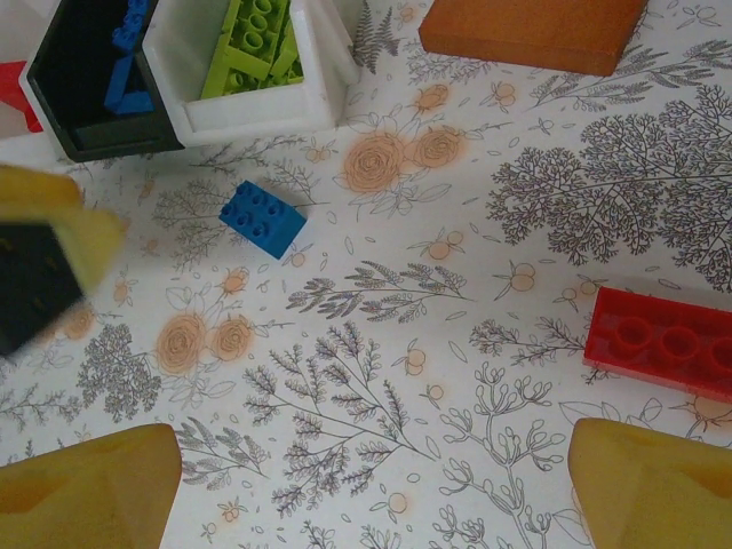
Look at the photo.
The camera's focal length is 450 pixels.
the red brick @ (663,341) depth along approach from the jaw tips ... 7.6 centimetres
the blue brick @ (264,219) depth (from camera) ... 27.8 centimetres
side shift to align with the blue brick @ (264,219) ... left: 6.5 centimetres
TCP lateral offset to the red brick @ (663,341) ... right: 11.5 centimetres
